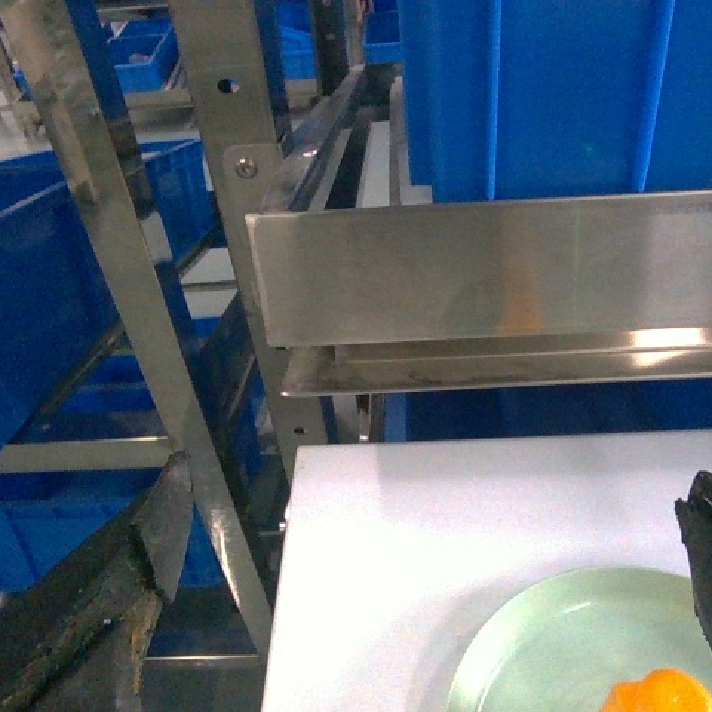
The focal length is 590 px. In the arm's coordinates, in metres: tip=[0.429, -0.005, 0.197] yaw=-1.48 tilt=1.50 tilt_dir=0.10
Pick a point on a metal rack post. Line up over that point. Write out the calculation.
Metal rack post: at (57, 37)
Spot straight below the gripper: below the picture
Error right in the picture ≈ -0.173 m
Error up in the picture ≈ 0.290 m
Picture right, in the arm's axes = (cos(yaw), sin(yaw)) = (cos(-1.48), sin(-1.48)) = (0.091, -0.996)
Picture up, in the arm's axes = (-sin(yaw), cos(yaw)) = (0.996, 0.091)
Move = error right * picture right + error up * picture up = -0.173 * (0.091, -0.996) + 0.290 * (0.996, 0.091) = (0.273, 0.199) m
Target = tip + move = (0.429, -0.005) + (0.273, 0.199) = (0.702, 0.194) m
Length of the move = sqrt(0.273^2 + 0.199^2) = 0.338 m
Lined up to begin with (within 0.02 m)? 0.338 >= 0.02, so no
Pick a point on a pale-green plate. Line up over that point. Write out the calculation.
Pale-green plate: at (591, 629)
Spot straight below the gripper: below the picture
Error right in the picture ≈ 0.079 m
Error up in the picture ≈ 0.091 m
Picture right, in the arm's axes = (cos(yaw), sin(yaw)) = (cos(-1.48), sin(-1.48)) = (0.091, -0.996)
Picture up, in the arm's axes = (-sin(yaw), cos(yaw)) = (0.996, 0.091)
Move = error right * picture right + error up * picture up = 0.079 * (0.091, -0.996) + 0.091 * (0.996, 0.091) = (0.098, -0.070) m
Target = tip + move = (0.429, -0.005) + (0.098, -0.070) = (0.527, -0.075) m
Length of the move = sqrt(0.098^2 + (-0.070)^2) = 0.120 m
Lined up to begin with (within 0.02 m)? 0.120 >= 0.02, so no
